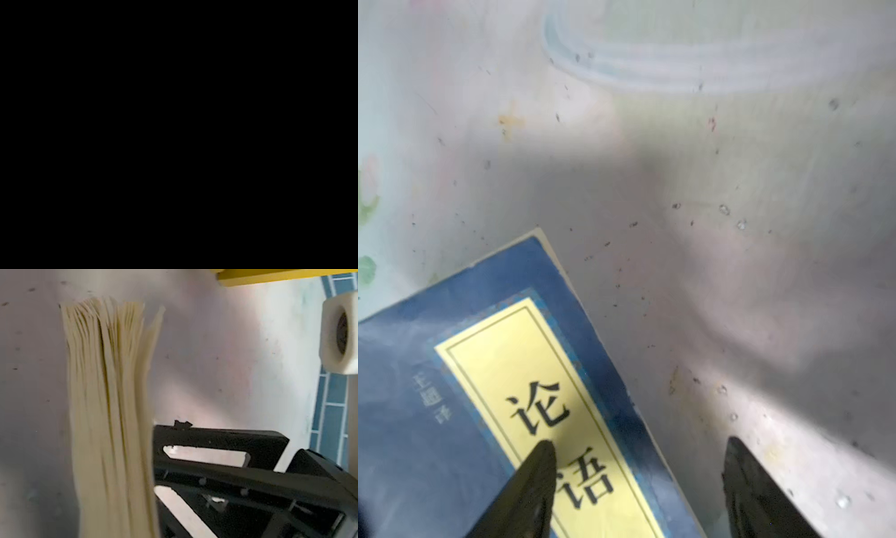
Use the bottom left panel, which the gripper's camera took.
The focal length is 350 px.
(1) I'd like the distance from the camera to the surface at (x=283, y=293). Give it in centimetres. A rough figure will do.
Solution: 54 cm
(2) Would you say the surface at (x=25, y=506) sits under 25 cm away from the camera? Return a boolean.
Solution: true
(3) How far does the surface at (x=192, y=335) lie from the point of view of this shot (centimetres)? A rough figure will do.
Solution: 32 cm
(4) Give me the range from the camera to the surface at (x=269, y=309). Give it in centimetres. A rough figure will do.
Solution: 49 cm
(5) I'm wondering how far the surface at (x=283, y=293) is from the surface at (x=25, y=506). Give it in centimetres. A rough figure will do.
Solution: 48 cm
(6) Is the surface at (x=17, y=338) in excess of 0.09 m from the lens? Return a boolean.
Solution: true
